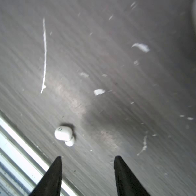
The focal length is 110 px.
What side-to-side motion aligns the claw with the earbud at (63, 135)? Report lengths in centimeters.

It comes to 2.9 cm left.

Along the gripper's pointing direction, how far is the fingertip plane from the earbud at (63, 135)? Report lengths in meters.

0.037 m.

